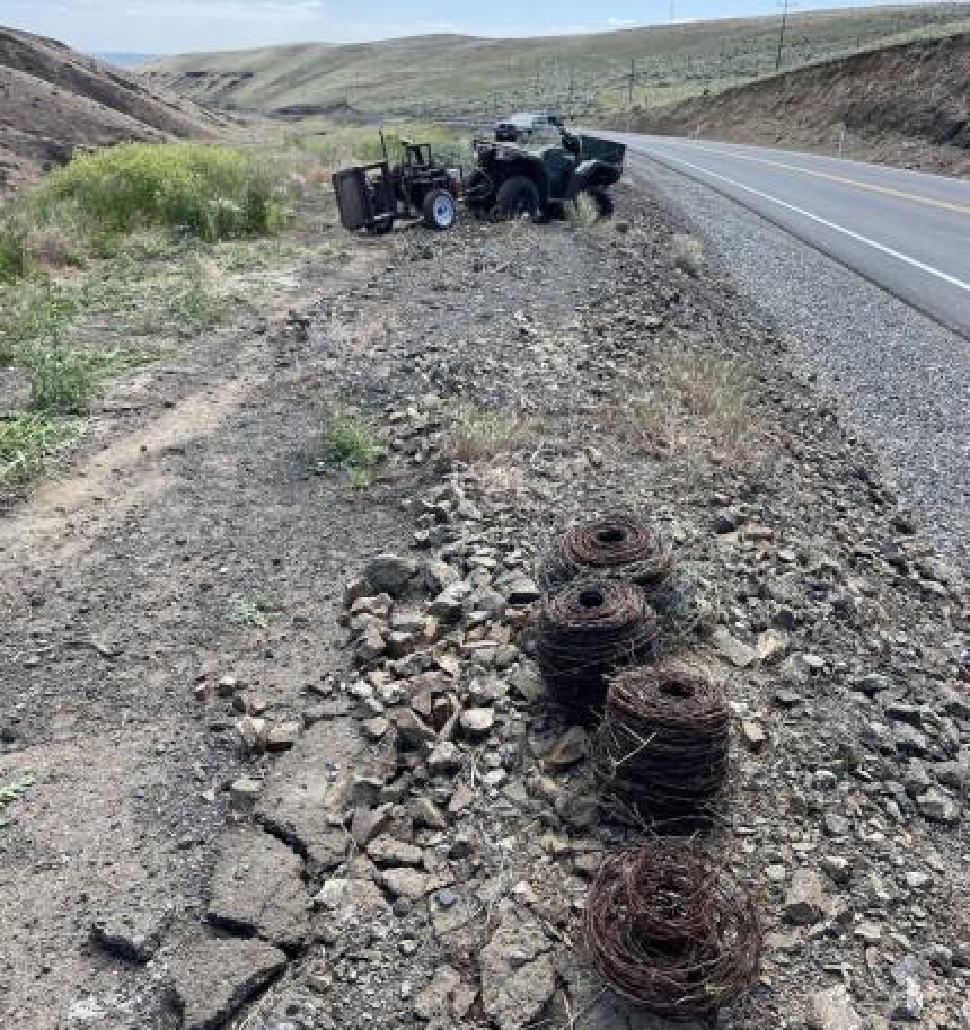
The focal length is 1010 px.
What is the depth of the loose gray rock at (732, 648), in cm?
486.5
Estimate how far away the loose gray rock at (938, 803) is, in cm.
404.3
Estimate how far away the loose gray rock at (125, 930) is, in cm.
362.3
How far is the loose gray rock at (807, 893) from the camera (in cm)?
352.7
